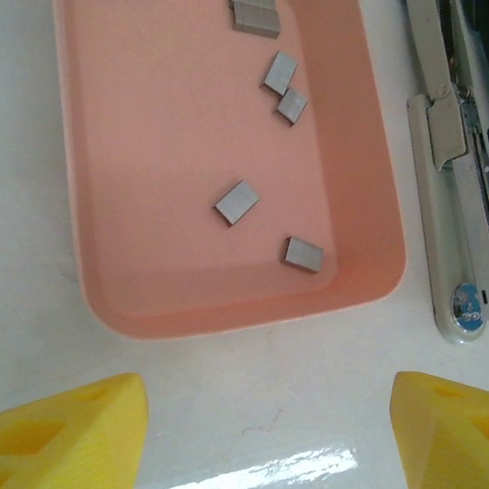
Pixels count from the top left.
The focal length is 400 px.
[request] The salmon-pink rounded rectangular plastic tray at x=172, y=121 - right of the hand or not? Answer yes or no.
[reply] No.
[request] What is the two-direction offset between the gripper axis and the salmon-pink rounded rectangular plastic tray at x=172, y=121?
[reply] To center the salmon-pink rounded rectangular plastic tray at x=172, y=121 on the tool axis, the gripper moves 0.044 metres to the left and 0.043 metres up.
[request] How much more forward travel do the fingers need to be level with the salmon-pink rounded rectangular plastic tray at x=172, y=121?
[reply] The salmon-pink rounded rectangular plastic tray at x=172, y=121 is 0.120 metres ahead.
